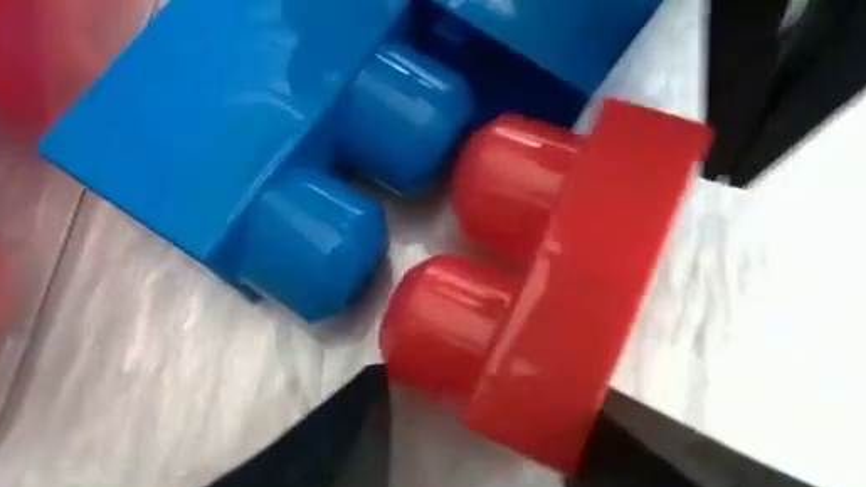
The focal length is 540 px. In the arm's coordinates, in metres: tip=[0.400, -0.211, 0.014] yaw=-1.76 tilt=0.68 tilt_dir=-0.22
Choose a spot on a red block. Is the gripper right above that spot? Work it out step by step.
Red block: pixel (575, 271)
Going straight down, the gripper lands at: (466, 391)
Offset right in the image ≈ 0.012 m
Offset up in the image ≈ 0.012 m
Image right, in the arm's axes = (cos(yaw), sin(yaw)) = (cos(-1.76), sin(-1.76)) = (-0.188, -0.982)
Image up, in the arm's axes = (-sin(yaw), cos(yaw)) = (0.982, -0.188)
Move = offset right × image right + offset up × image up = 0.012 × (-0.188, -0.982) + 0.012 × (0.982, -0.188) = (0.010, -0.014) m
Target = tip + move = (0.400, -0.211) + (0.010, -0.014) = (0.410, -0.225) m
Distance to move = √(0.010² + (-0.014)²) = 0.017 m
Lined up (within 0.02 m)? 0.017 < 0.02, so yes
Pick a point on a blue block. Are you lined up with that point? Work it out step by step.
Blue block: pixel (283, 118)
Going straight down, the gripper lands at: (466, 391)
Offset right in the image ≈ -0.035 m
Offset up in the image ≈ 0.045 m
Image right, in the arm's axes = (cos(yaw), sin(yaw)) = (cos(-1.76), sin(-1.76)) = (-0.188, -0.982)
Image up, in the arm's axes = (-sin(yaw), cos(yaw)) = (0.982, -0.188)
Move = offset right × image right + offset up × image up = -0.035 × (-0.188, -0.982) + 0.045 × (0.982, -0.188) = (0.051, 0.026) m
Target = tip + move = (0.400, -0.211) + (0.051, 0.026) = (0.451, -0.185) m
Distance to move = √(0.051² + 0.026²) = 0.057 m
Lined up (within 0.02 m)? 0.057 ≥ 0.02, so no
